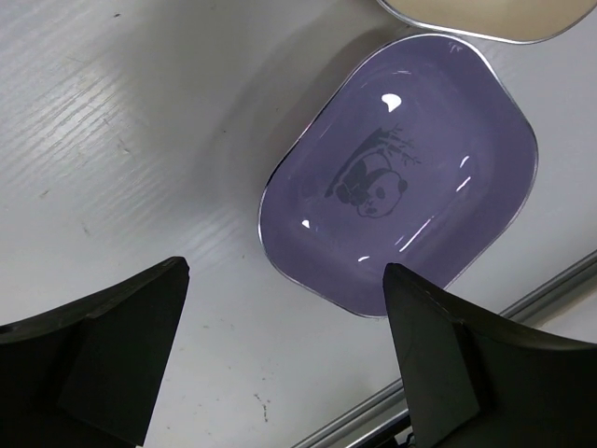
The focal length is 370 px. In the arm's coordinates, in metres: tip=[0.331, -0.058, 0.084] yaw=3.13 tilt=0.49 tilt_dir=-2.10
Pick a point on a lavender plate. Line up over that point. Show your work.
Lavender plate: pixel (411, 172)
Spot straight below the gripper: (266, 226)
Gap right in the picture ≈ 0.097 m
Gap up in the picture ≈ 0.011 m
Picture right, in the arm's axes = (cos(yaw), sin(yaw)) = (cos(3.13), sin(3.13)) = (-1.000, 0.012)
Picture up, in the arm's axes = (-sin(yaw), cos(yaw)) = (-0.012, -1.000)
Move = gap right × picture right + gap up × picture up = 0.097 × (-1.000, 0.012) + 0.011 × (-0.012, -1.000) = (-0.097, -0.010) m
New position = tip + move = (0.331, -0.058) + (-0.097, -0.010) = (0.234, -0.068) m
Distance to move = √((-0.097)² + (-0.010)²) = 0.098 m
Lined up before moving (within 0.02 m)? 0.098 ≥ 0.02, so no
